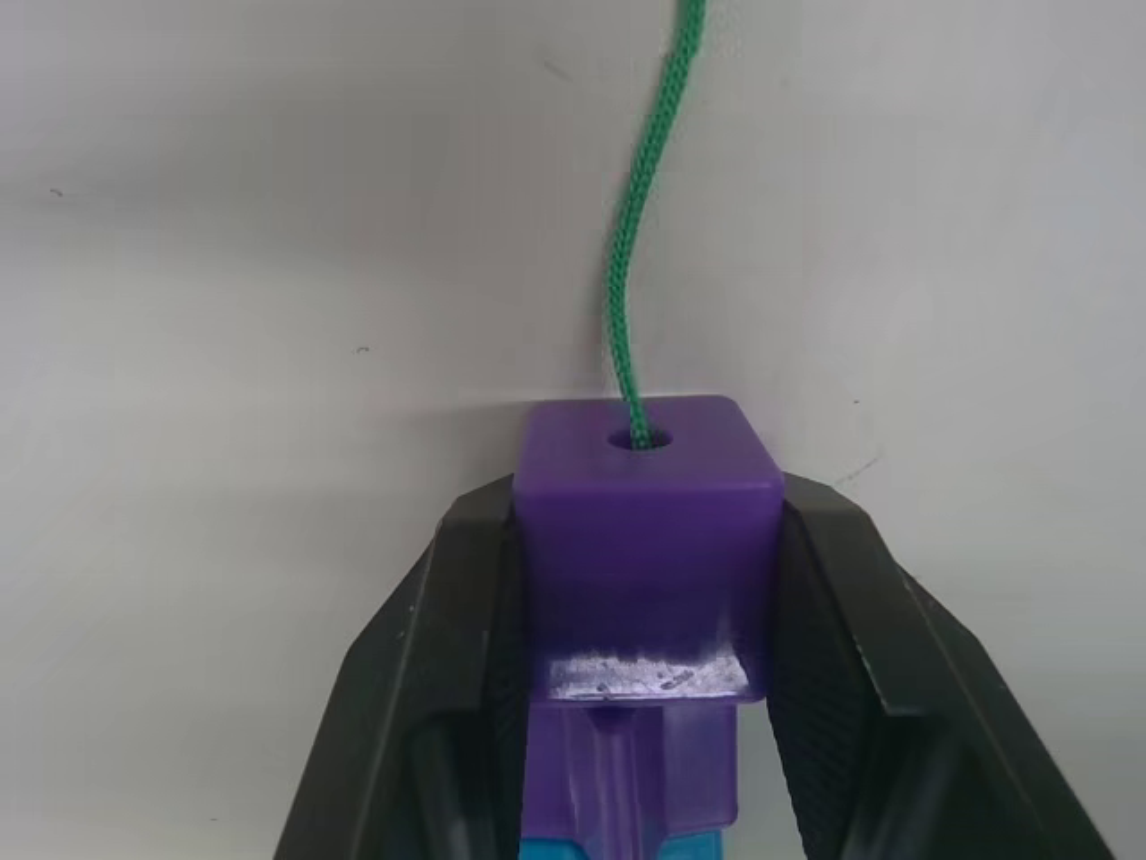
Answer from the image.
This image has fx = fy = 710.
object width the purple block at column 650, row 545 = 27 millimetres
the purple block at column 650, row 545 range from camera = 77 millimetres
